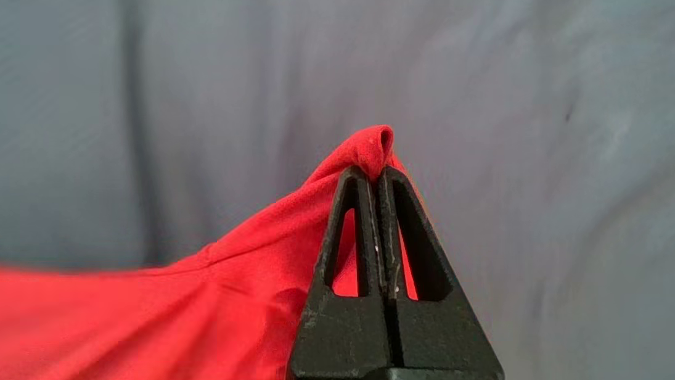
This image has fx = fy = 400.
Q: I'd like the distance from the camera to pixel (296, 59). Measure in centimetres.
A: Roughly 30.0 centimetres.
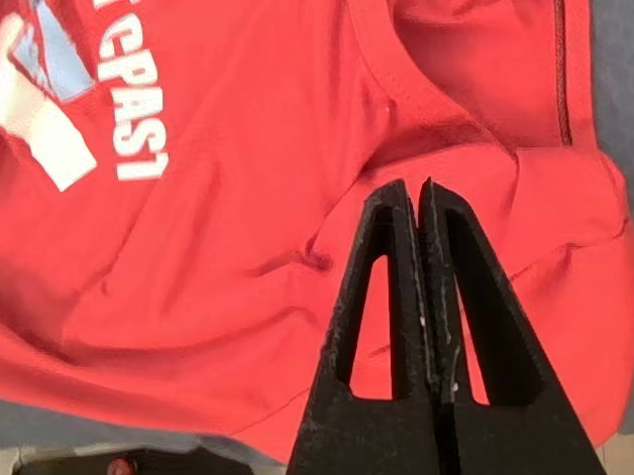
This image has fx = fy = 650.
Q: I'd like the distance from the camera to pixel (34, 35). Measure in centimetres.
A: Roughly 28.0 centimetres.
